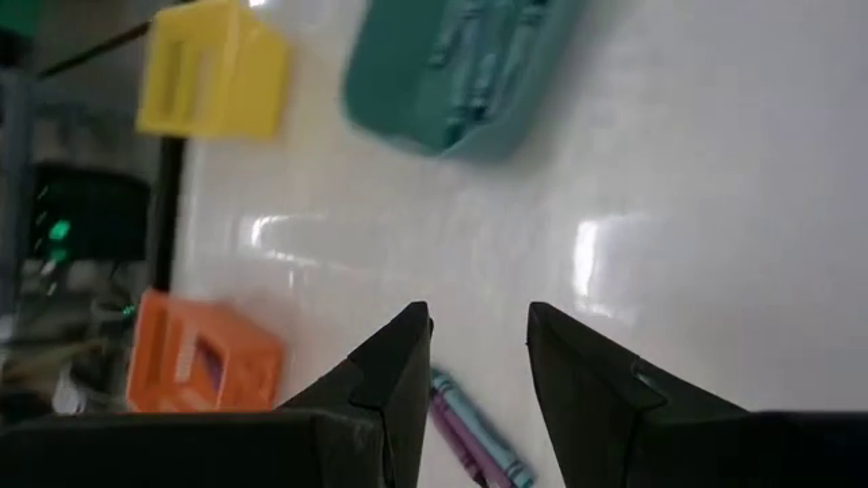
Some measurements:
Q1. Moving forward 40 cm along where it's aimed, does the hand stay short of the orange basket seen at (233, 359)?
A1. No.

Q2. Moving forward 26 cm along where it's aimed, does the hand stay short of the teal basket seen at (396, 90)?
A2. No.

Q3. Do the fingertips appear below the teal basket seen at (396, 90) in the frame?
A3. Yes.

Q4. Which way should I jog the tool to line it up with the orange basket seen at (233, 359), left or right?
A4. left

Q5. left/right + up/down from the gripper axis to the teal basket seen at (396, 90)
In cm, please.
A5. 3.7 left / 5.5 up

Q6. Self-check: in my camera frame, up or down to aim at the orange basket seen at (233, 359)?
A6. down

